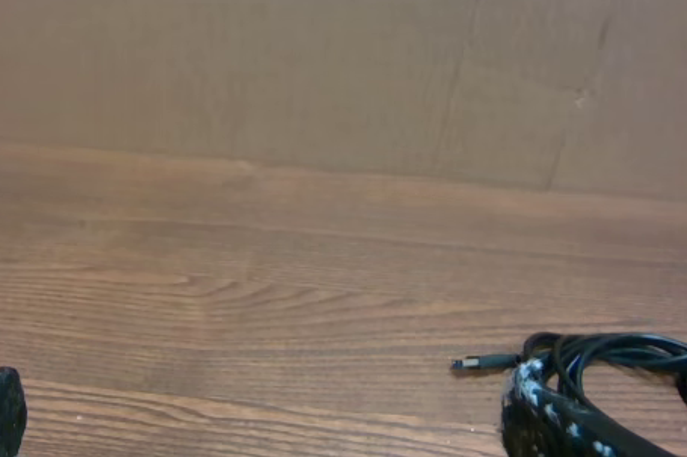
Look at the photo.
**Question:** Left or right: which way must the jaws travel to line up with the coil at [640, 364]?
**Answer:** right

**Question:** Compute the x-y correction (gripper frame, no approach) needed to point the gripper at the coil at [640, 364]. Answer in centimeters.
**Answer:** 25.9 centimetres to the right, 16.6 centimetres down

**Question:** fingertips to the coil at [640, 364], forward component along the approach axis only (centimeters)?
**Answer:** 19.3 centimetres

